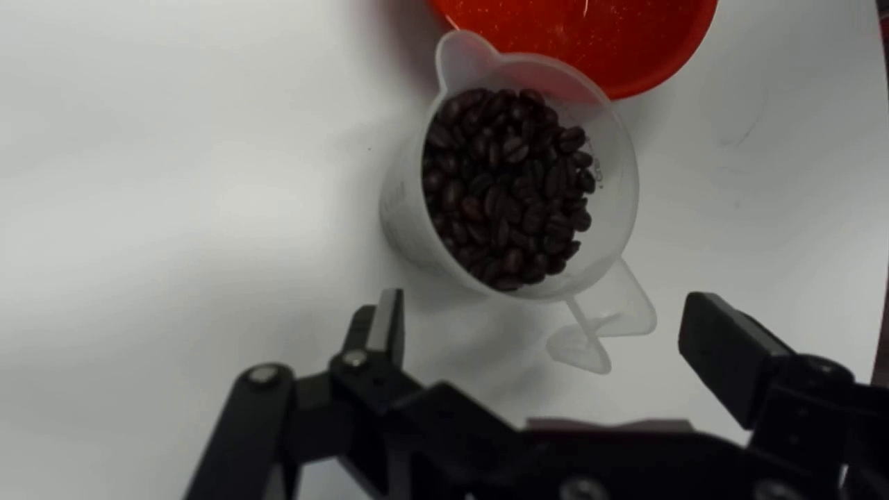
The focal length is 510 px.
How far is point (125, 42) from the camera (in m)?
0.21
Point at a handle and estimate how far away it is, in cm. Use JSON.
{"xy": [575, 348], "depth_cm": 27.0}
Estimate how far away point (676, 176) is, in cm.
29.7
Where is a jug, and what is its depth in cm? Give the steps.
Pixel: (542, 75)
Edge pixels: (475, 289), (606, 97)
Size in the image = sqrt((606 - 475)^2 + (289 - 97)^2) = 232 px
Real size ≈ 8.5 cm
Depth = focal length * real size / size in the image = 510 * 8.5 / 232 = 18.7 cm
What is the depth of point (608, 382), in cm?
27.5
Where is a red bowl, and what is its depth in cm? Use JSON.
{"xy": [628, 40], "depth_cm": 25.7}
